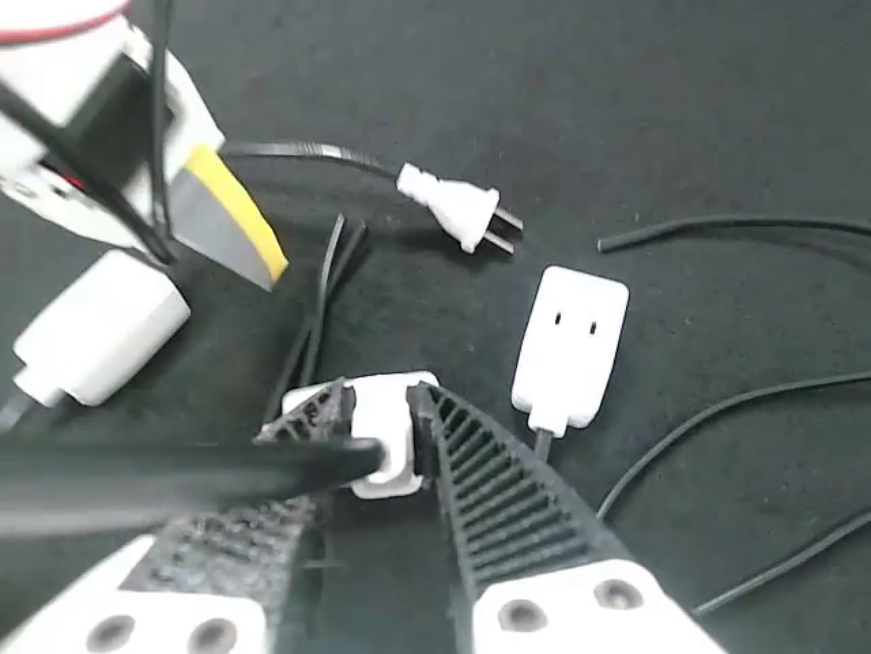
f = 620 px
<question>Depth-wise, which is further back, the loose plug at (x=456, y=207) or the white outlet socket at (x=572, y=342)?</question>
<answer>The loose plug is deeper.</answer>
